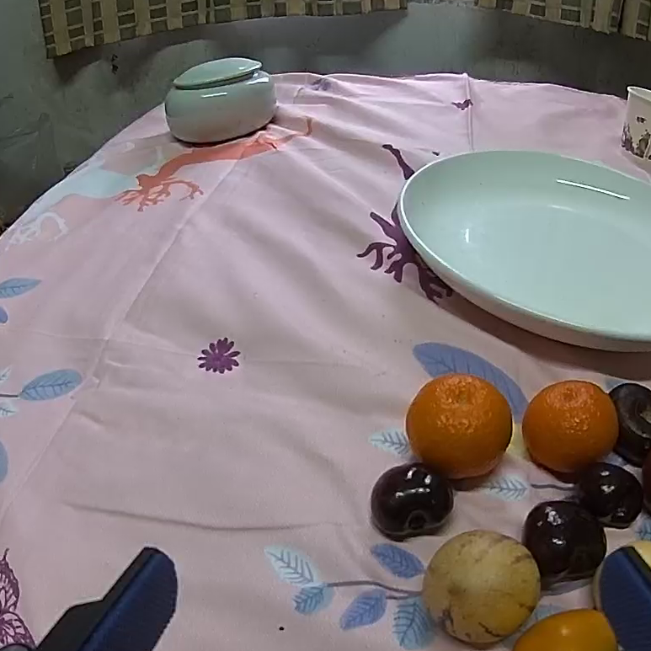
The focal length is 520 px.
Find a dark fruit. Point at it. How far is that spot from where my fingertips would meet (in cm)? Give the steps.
Where the fingertips would meet: pixel (384, 537), depth: about 13.1 cm
Dark fruit: pixel (411, 497), depth: about 20.3 cm
Forward = object depth - fingertip depth = 20.3 - 13.1 = 7.2 cm
Right of the fingertips: about 1.1 cm
Down from the fingertips: about 0.3 cm
Distance = sqrt(forward^2 + right^2 + down^2) = sqrt(7.2^2 + 1.1^2 + 0.3^2) = 7.3 cm
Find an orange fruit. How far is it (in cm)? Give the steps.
Location: (458, 424)
Edges: (413, 398), (504, 450)
Size in pixels = sqrt((504 - 413)^2 + (450 - 398)^2) = 105 px
Physical size: about 4.5 cm
Distance = focal length * physical size / size in pixels = 520 * 4.5 / 105 = 22.3 cm
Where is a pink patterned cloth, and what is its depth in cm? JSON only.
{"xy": [186, 360], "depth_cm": 28.6}
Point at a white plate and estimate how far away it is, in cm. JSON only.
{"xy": [570, 249], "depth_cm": 35.6}
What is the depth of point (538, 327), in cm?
27.2
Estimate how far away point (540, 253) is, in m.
0.350
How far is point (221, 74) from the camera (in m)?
0.487
